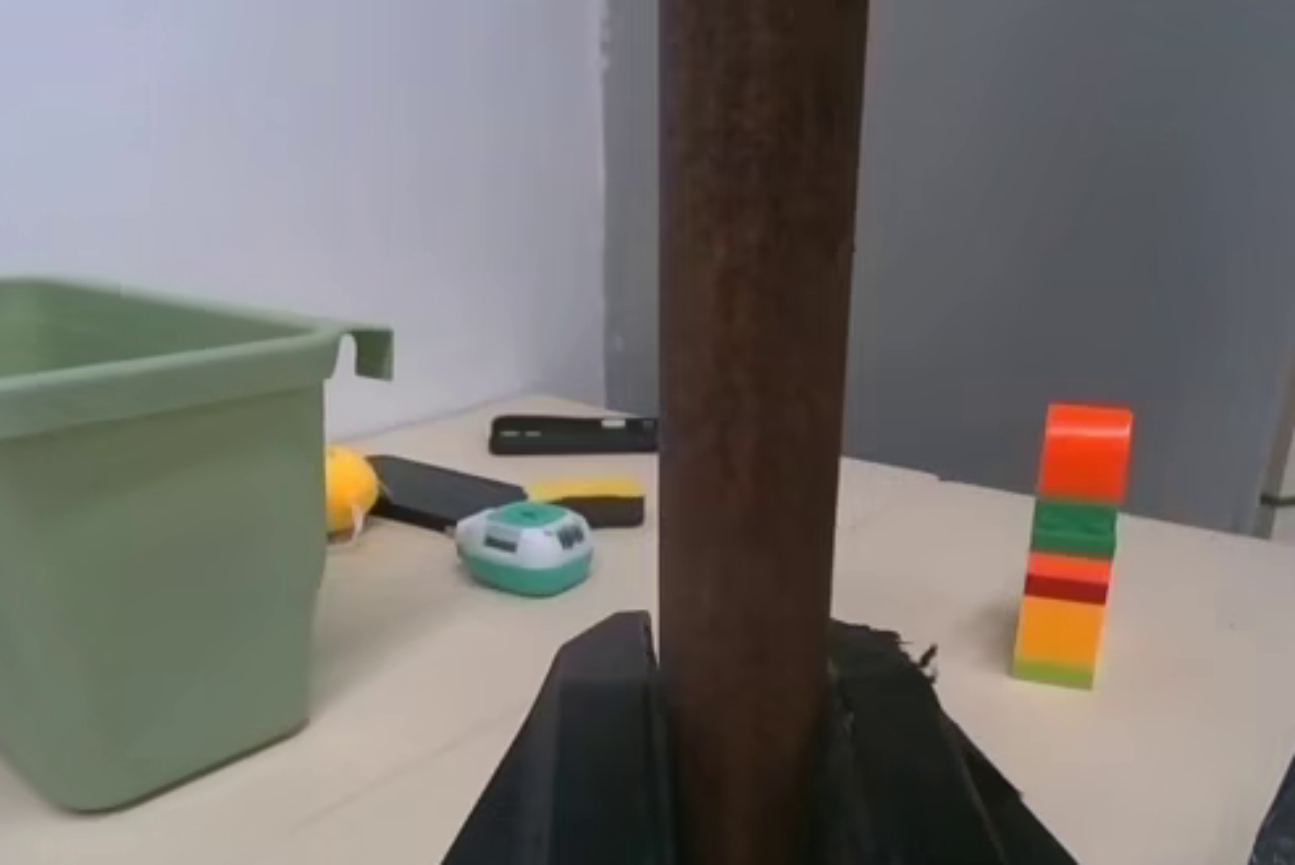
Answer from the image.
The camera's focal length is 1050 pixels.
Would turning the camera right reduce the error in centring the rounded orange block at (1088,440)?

Yes.

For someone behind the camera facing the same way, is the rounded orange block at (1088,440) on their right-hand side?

Yes.

